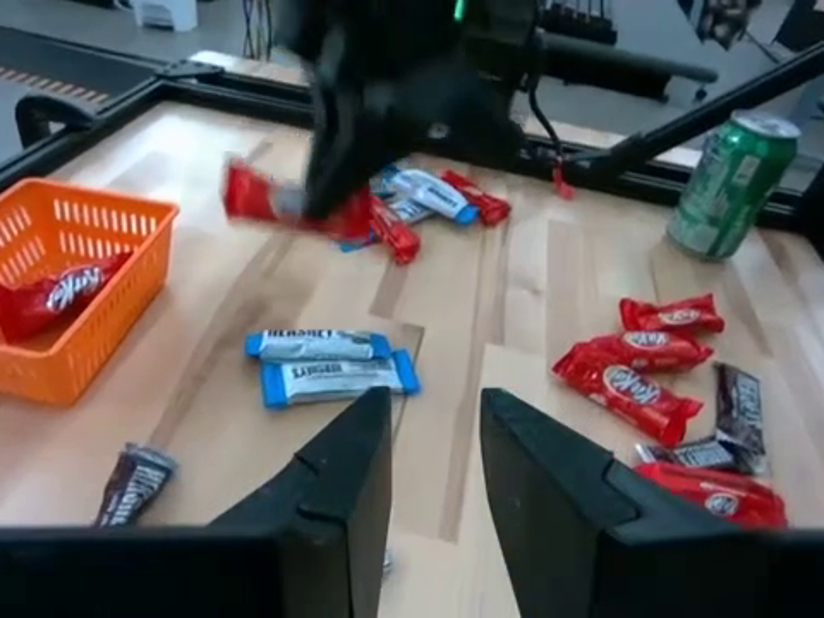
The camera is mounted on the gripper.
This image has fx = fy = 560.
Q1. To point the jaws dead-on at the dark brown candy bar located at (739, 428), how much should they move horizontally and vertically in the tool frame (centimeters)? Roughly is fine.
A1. right 21 cm, down 13 cm

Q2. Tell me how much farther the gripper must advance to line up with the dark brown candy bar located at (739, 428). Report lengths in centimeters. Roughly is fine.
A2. 21 cm

